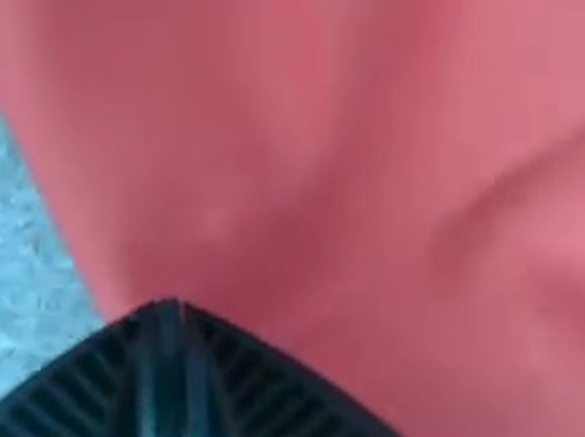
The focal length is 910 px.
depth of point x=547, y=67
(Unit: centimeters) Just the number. 12.3
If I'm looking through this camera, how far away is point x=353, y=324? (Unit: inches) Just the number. 5.1
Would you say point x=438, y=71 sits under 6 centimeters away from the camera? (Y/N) N
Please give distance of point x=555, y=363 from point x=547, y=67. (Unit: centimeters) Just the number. 4.0
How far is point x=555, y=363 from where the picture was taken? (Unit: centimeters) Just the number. 12.7
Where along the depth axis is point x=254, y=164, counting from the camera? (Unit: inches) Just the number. 4.9
